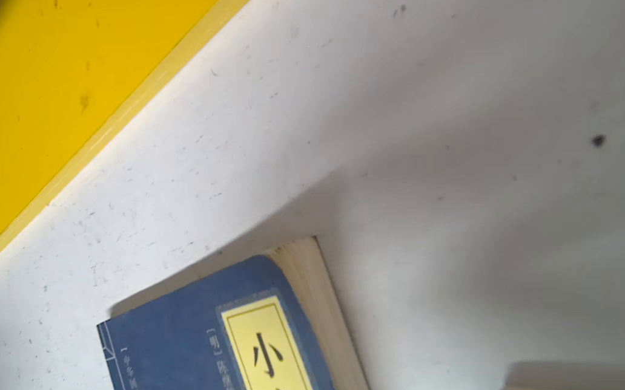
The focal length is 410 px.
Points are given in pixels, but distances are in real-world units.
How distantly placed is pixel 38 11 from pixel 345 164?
0.591 feet

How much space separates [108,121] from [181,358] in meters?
0.106

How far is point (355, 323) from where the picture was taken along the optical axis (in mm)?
146

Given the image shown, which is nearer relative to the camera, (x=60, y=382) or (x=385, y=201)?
(x=385, y=201)

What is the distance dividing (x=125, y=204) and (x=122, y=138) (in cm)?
3.1

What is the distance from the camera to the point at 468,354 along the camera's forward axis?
0.426 feet

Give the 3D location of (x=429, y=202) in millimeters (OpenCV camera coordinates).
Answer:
(33, 3, 134)

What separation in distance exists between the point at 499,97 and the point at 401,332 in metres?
0.071

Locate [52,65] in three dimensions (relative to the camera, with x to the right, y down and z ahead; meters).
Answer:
(-0.134, -0.063, 0.192)

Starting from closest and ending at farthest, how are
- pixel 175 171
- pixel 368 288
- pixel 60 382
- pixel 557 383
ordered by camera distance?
pixel 557 383, pixel 368 288, pixel 175 171, pixel 60 382

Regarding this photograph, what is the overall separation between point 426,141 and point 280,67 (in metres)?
0.057

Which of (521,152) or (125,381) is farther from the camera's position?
(125,381)

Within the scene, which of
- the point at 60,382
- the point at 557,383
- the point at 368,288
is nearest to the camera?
the point at 557,383

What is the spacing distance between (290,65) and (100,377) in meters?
0.182

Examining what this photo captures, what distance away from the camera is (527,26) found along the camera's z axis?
123mm

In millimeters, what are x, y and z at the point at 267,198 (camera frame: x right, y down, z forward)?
(-18, 2, 158)

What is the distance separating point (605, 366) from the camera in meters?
0.118

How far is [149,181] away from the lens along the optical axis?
18.2 centimetres

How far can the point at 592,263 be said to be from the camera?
4.66 inches

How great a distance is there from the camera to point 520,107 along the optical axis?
0.406ft

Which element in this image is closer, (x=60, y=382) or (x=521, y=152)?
(x=521, y=152)

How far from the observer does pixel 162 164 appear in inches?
7.03

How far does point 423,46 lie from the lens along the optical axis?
13.3 cm
